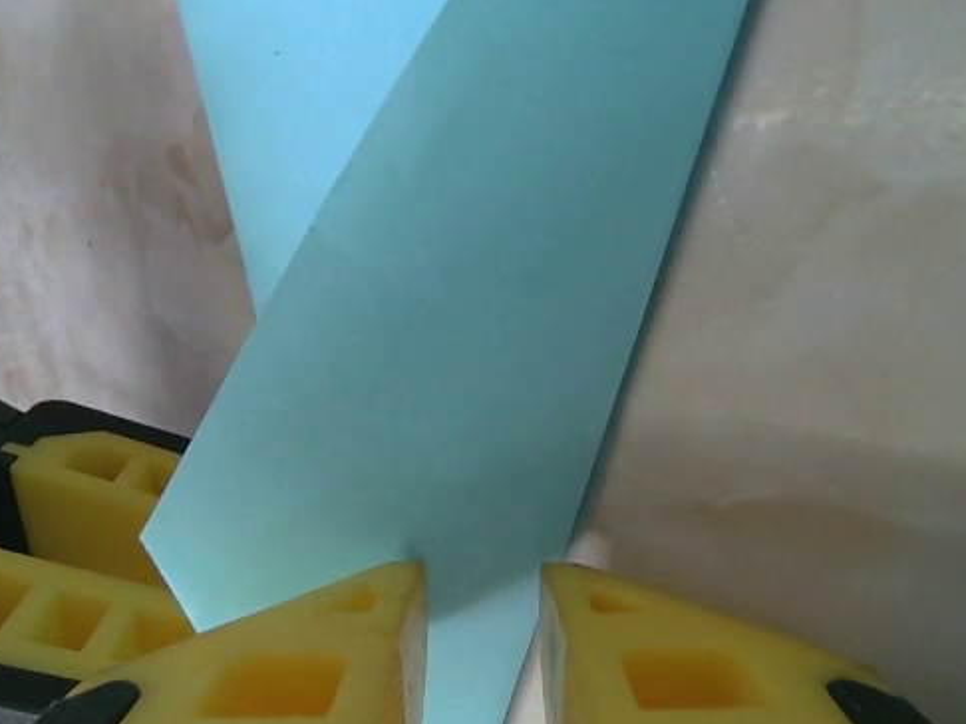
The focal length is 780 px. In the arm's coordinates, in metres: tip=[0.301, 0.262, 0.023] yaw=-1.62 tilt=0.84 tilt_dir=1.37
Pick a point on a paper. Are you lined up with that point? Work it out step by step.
Paper: at (480, 219)
Where the gripper would land, going straight down: (511, 585)
Error right in the image ≈ 0.001 m
Error up in the image ≈ 0.047 m
Image right, in the arm's axes = (cos(yaw), sin(yaw)) = (cos(-1.62), sin(-1.62)) = (-0.049, -0.999)
Image up, in the arm's axes = (-sin(yaw), cos(yaw)) = (0.999, -0.049)
Move = error right × image right + error up × image up = 0.001 × (-0.049, -0.999) + 0.047 × (0.999, -0.049) = (0.047, -0.003) m
Goal = tip + move = (0.301, 0.262) + (0.047, -0.003) = (0.348, 0.259) m
Distance to move = √(0.047² + (-0.003)²) = 0.047 m
Lined up (within 0.02 m)? 0.047 ≥ 0.02, so no
